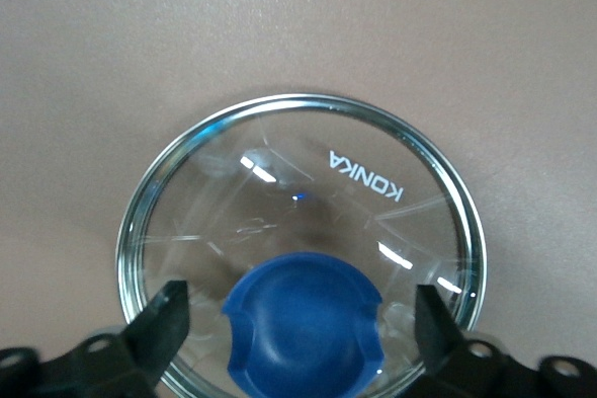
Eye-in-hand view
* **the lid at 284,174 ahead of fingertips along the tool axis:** 2 cm
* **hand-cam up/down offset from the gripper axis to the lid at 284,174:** 5 cm up
